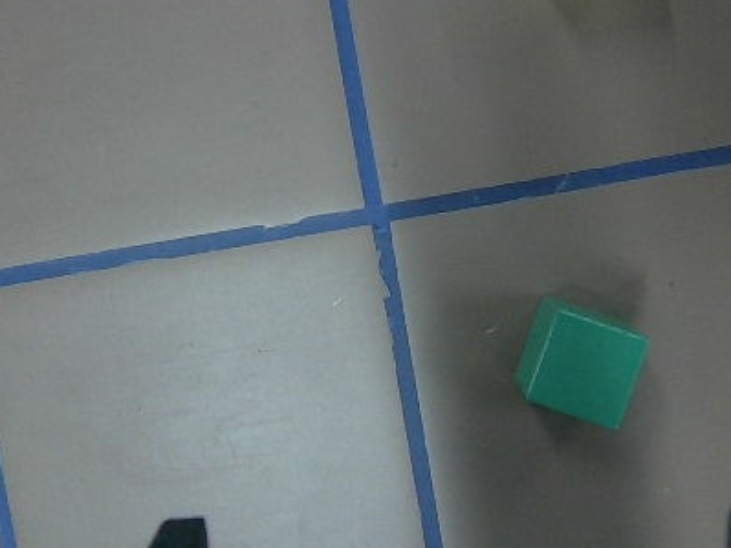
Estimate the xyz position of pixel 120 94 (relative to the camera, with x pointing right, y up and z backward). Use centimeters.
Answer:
(-13.6, 10.0, -47.1)

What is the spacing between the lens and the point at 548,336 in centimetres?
42.4

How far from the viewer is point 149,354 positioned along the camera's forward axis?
0.49m

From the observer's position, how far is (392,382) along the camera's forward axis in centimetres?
48.3

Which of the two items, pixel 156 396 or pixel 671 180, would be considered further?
pixel 156 396

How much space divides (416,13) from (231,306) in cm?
19.2

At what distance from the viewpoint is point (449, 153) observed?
465 mm

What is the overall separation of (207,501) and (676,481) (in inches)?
10.49

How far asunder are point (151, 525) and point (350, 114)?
0.855ft

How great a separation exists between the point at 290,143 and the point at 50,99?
0.14 meters

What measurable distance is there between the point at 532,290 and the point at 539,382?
64 millimetres

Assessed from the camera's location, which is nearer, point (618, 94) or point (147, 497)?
point (618, 94)

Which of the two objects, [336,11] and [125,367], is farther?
[125,367]

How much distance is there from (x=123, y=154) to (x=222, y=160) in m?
0.06

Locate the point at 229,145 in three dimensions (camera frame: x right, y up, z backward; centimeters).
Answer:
(-7.5, 7.1, -47.1)

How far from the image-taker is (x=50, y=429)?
0.50 meters

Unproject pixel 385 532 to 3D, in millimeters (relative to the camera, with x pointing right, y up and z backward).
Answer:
(12, -147, -494)

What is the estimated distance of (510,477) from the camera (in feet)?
1.59

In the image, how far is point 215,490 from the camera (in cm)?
49.6

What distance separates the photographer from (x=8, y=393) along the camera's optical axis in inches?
19.48

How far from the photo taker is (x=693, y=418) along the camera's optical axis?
47.6 centimetres
